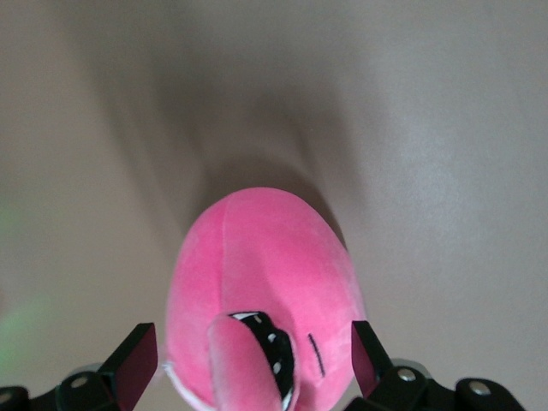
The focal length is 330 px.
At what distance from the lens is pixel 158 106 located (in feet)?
1.04

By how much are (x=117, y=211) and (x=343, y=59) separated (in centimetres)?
27.4

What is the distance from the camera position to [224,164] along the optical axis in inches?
12.43

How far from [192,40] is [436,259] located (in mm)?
291

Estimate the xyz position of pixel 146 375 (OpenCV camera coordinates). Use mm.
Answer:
(-54, 71, 138)

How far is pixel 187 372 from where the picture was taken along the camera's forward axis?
8.05 inches

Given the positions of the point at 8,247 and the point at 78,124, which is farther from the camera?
the point at 8,247

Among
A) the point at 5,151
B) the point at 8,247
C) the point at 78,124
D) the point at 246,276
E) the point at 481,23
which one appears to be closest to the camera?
the point at 246,276

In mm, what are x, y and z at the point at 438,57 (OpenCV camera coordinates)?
(126, -115, 253)

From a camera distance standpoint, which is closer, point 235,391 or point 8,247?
point 235,391

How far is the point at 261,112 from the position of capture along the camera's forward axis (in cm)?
29.6

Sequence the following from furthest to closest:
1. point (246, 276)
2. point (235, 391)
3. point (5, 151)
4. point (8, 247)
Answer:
point (8, 247)
point (5, 151)
point (246, 276)
point (235, 391)

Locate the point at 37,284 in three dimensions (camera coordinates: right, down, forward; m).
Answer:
(-0.301, 0.098, 0.413)

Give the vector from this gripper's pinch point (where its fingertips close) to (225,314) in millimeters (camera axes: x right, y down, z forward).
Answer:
(-15, -5, 4)

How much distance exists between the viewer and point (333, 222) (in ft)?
1.00

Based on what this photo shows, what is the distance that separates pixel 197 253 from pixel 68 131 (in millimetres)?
237

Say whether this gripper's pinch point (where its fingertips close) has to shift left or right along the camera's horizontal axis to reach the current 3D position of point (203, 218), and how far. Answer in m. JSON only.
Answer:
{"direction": "left", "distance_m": 0.043}

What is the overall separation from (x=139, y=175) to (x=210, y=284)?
18.9cm

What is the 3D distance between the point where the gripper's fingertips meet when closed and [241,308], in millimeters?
17

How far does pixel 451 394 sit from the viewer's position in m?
0.10

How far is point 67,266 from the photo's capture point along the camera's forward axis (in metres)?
0.39

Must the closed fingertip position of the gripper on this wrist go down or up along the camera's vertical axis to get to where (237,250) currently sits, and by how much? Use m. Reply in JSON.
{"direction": "up", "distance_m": 0.032}

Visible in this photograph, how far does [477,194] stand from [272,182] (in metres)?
0.17

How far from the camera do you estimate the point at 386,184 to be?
285mm

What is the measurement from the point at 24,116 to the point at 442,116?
0.42 meters

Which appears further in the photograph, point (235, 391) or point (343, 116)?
point (343, 116)

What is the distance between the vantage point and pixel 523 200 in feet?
0.86
